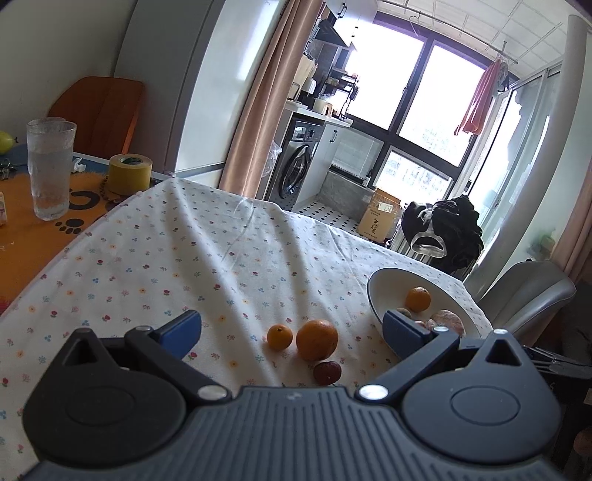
What's the small orange seen at x=280, y=336's width in meters? -> about 0.025m
Tell me which of the white plate and the small orange seen at x=280, y=336 sits nearer to the lens. -> the small orange
